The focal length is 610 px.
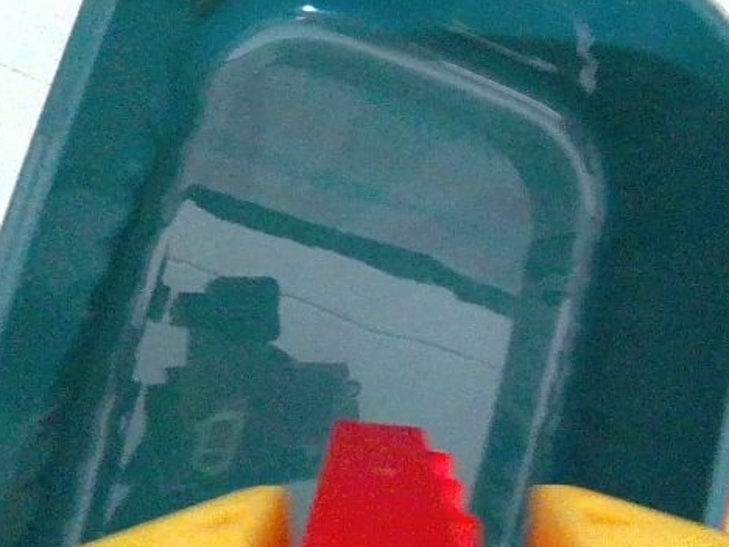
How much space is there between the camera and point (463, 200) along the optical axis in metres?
0.198

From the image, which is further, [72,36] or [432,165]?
[432,165]

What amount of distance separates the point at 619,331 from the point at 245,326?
0.114 meters

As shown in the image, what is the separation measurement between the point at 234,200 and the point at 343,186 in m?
0.033

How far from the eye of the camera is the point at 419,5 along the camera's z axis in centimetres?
17.3

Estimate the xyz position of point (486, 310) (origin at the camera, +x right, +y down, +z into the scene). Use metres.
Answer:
(0.040, 0.012, 0.198)

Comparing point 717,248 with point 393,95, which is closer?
point 717,248

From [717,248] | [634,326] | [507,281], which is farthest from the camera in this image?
[507,281]

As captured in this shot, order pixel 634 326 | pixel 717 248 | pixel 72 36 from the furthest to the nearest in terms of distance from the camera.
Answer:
pixel 634 326, pixel 717 248, pixel 72 36

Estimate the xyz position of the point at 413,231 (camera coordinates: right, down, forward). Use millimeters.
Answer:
(16, -13, 195)

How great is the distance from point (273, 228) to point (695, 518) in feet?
0.449

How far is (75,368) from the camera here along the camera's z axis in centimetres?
15.5

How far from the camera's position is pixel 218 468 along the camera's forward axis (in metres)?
0.178

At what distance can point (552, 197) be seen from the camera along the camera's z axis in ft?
0.671

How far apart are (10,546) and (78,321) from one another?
0.052 metres

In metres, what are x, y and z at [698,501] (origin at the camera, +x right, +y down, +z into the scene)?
(0.081, 0.055, 0.142)

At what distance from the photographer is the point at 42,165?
4.52 inches

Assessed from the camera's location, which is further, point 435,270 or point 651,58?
point 435,270

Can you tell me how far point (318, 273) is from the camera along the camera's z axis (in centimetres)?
18.8

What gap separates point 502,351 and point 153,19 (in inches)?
5.38

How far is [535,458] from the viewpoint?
0.643ft

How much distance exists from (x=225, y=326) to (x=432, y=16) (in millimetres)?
108

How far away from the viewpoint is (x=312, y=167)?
0.618 feet
